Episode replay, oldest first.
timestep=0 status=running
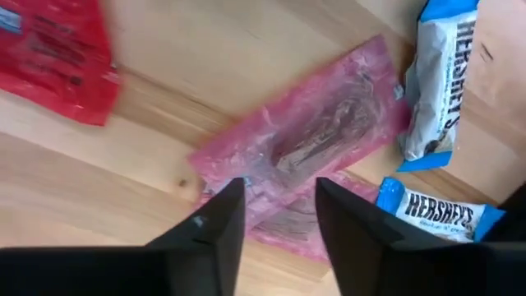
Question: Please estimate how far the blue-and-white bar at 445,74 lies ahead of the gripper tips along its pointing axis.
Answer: 3.1 centimetres.

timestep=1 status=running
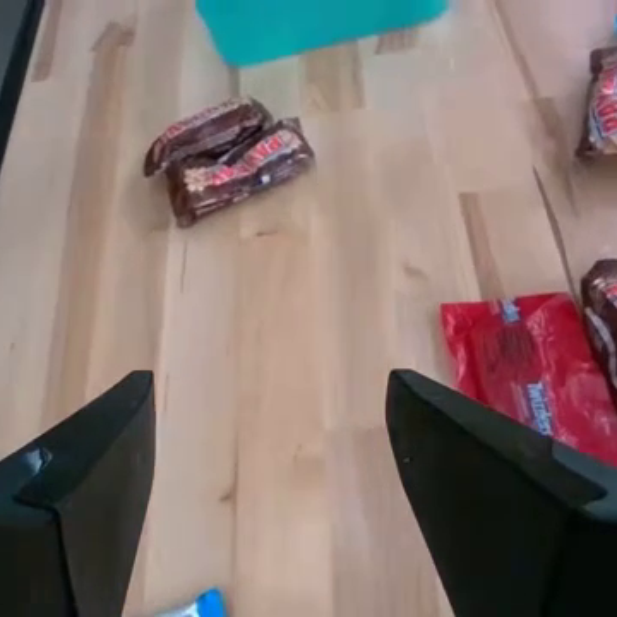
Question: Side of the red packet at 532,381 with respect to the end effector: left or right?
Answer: Right.

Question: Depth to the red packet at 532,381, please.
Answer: 25.9 centimetres.

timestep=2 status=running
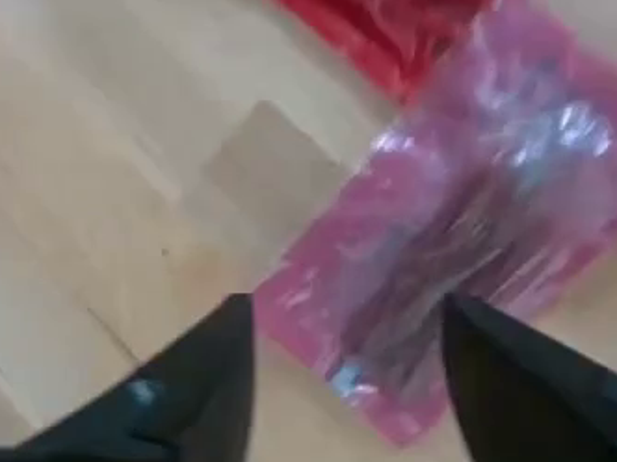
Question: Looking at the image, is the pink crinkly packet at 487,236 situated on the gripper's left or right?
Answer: Right.

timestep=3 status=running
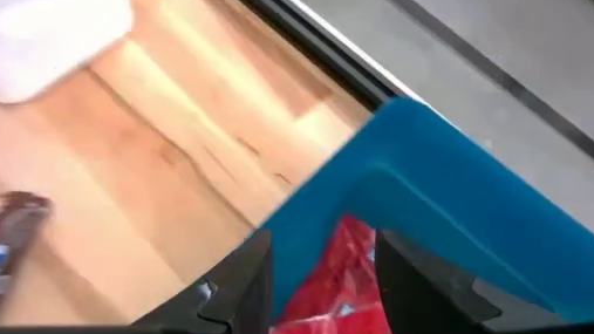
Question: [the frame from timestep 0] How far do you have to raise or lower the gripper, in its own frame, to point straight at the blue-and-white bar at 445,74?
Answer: Up by 4.4 centimetres.

